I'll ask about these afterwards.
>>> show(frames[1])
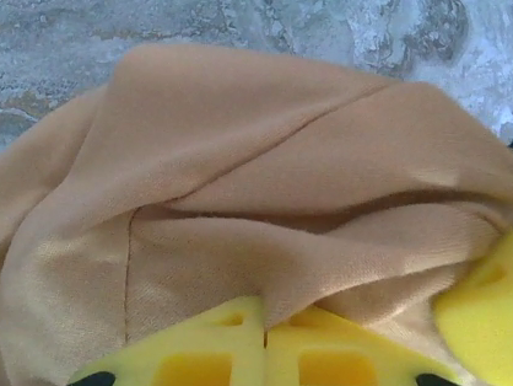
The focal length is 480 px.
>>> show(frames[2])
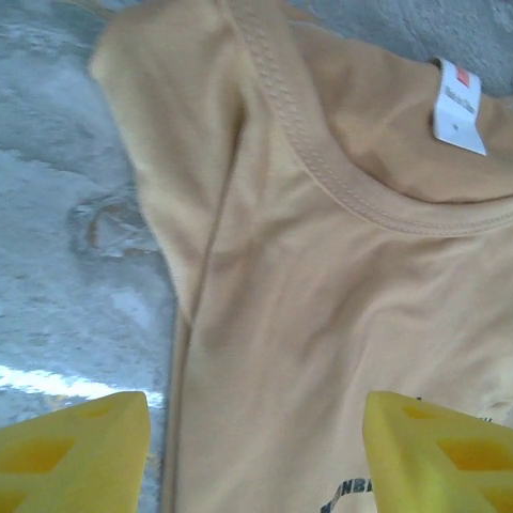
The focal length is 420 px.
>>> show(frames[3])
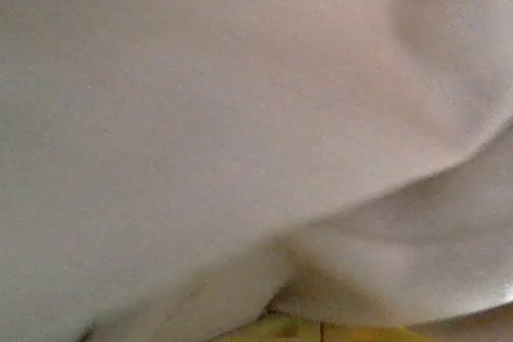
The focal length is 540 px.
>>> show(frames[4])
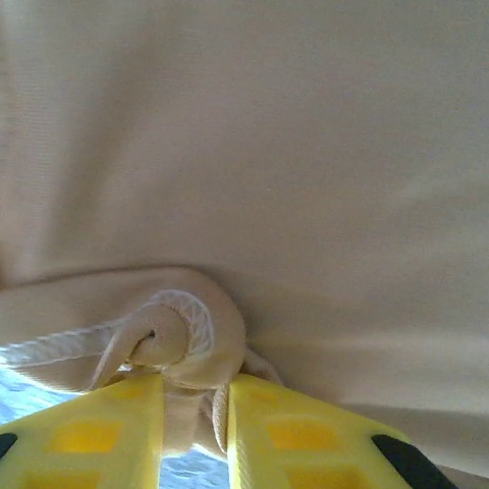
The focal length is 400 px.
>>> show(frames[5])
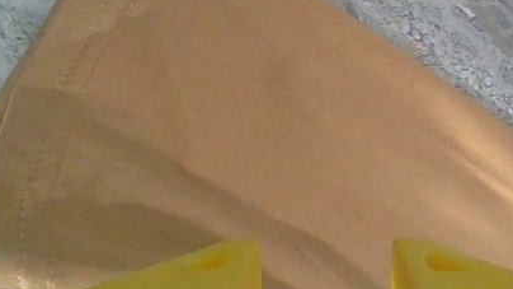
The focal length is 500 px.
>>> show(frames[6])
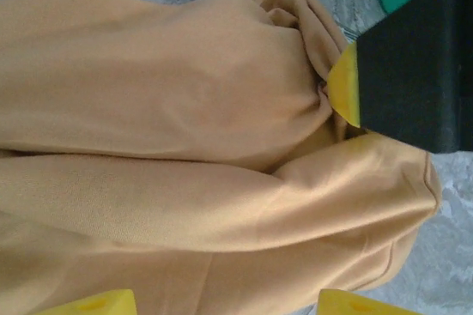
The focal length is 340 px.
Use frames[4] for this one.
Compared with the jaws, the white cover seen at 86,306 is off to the left.
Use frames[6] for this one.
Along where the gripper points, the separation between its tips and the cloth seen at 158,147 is 6.2 cm.
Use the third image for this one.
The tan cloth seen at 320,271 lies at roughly 7.6 cm from the camera.
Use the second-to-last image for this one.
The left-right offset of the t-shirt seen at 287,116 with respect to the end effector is 1.3 cm left.
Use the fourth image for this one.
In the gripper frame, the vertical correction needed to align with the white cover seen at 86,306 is 2.2 cm up.
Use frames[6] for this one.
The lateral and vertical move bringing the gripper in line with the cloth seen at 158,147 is 2.8 cm left and 2.5 cm up.
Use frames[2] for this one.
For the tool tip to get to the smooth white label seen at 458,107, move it 7.3 cm right, 5.6 cm up and 9.1 cm forward.
